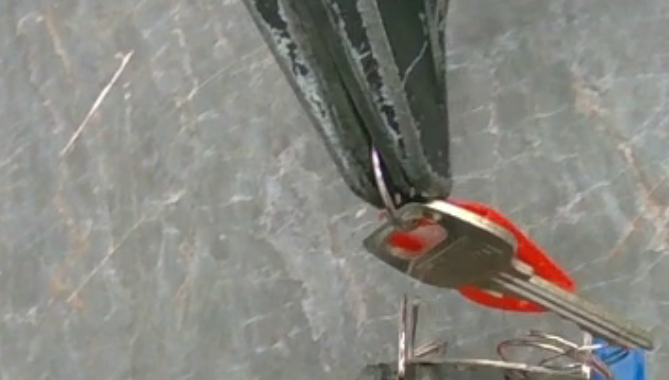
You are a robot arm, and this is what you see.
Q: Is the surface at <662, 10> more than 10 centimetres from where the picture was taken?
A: yes
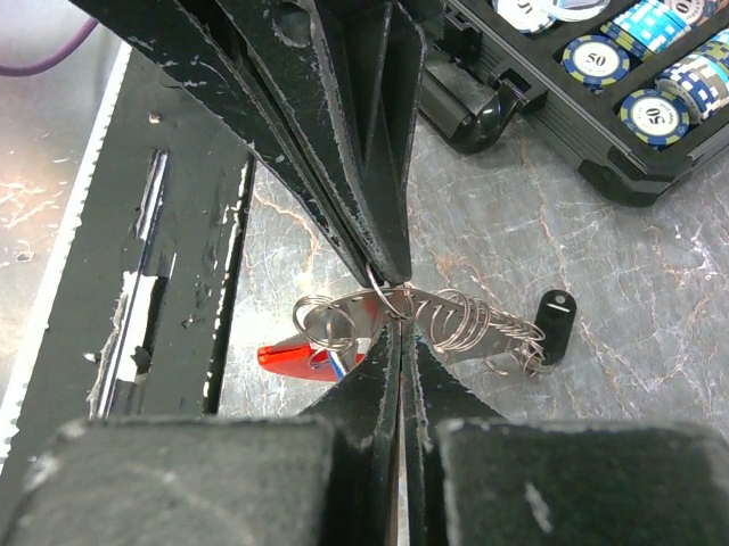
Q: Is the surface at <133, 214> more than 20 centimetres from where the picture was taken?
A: yes
